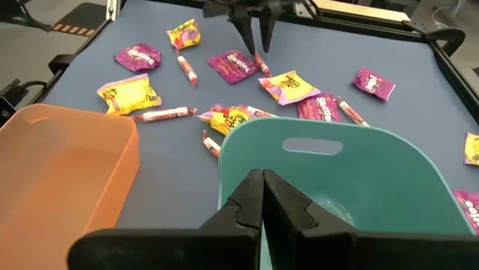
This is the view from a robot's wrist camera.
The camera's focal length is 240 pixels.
[INFO] the orange bin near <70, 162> distance from fingertips: 0.290 m
[INFO] gripper tip distance to the yellow packet near <129, 94>: 0.310 m
[INFO] fingertips to the magenta packet near <138, 57> along approach axis: 0.353 m
[INFO] side offset from the jaws to the magenta packet near <138, 57>: 0.195 m left
